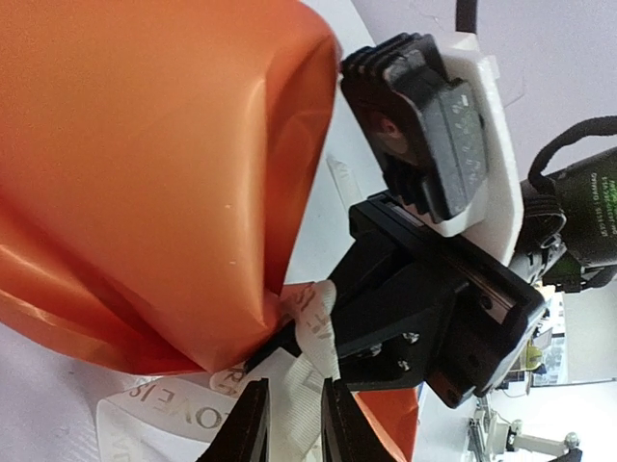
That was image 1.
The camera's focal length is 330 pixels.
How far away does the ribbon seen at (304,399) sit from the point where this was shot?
96 mm

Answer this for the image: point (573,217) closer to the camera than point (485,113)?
no

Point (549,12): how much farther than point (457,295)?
225 mm

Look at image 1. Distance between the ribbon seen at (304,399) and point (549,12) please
601 mm

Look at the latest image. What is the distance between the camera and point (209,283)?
81 mm

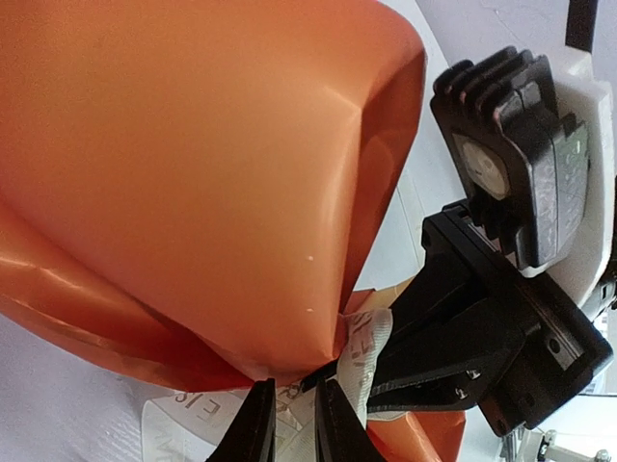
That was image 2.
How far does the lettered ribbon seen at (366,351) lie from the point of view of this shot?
99 mm

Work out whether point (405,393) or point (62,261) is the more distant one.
point (405,393)

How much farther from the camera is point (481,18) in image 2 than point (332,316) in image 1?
273 mm

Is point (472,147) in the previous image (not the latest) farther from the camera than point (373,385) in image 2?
no

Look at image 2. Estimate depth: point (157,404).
132 mm

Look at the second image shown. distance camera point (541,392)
89 mm

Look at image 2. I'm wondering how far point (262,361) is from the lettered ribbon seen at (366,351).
33 mm

